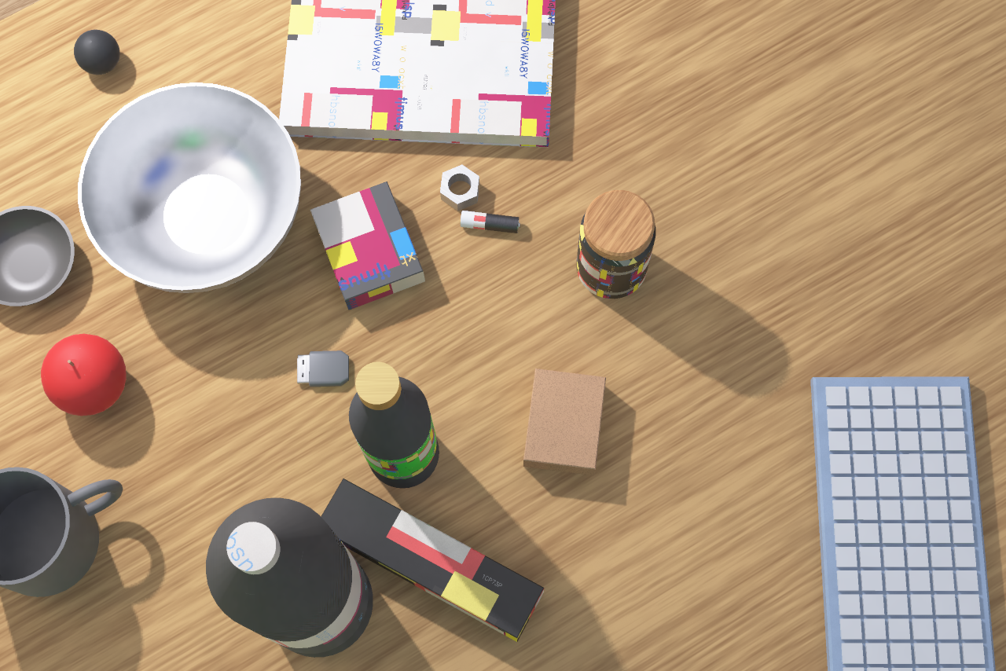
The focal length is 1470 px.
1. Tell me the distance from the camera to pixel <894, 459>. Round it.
about 1.2 m
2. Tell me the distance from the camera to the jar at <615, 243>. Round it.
about 1.2 m
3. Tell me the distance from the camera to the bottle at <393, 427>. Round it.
about 1.1 m
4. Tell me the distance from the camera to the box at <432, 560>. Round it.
about 1.2 m
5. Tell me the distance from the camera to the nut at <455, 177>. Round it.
about 1.3 m
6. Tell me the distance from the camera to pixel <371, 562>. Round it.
about 1.2 m
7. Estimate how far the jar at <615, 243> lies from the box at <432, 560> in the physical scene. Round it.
about 0.3 m
